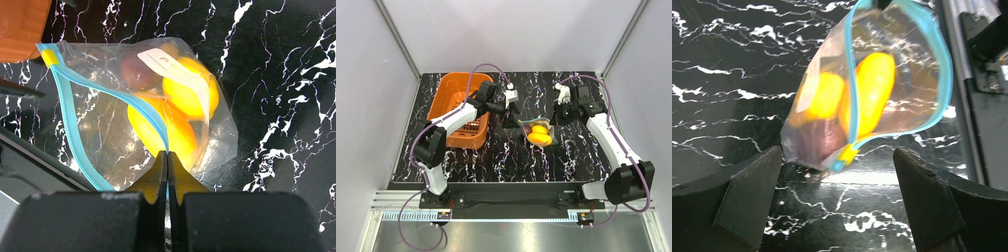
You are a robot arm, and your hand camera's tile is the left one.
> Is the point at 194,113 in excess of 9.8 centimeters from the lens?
Yes.
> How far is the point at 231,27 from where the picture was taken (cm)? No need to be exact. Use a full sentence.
The point at 231,27 appears at a camera distance of 27 centimeters.
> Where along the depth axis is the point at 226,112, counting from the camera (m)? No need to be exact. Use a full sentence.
Measured from the camera, the point at 226,112 is 0.30 meters away.
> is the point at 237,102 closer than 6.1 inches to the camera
No.
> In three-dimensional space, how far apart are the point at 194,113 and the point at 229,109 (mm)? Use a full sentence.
Going straight from the point at 194,113 to the point at 229,109 covers 78 millimeters.
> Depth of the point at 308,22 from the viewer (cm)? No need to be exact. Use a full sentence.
The distance from the camera to the point at 308,22 is 25 centimeters.
